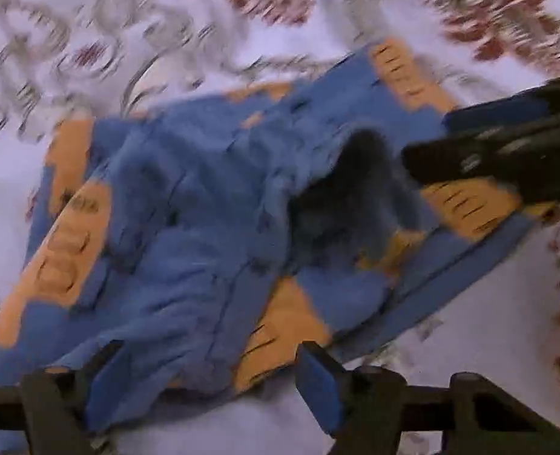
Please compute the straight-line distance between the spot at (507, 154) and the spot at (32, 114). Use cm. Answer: ~31.6 cm
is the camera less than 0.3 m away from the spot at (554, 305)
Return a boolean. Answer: true
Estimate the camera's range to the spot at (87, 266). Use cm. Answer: ~16.3 cm
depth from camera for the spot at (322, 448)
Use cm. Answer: ~16.1 cm
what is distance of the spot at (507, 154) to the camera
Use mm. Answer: ~131 mm
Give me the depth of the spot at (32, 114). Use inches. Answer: ~11.7 in
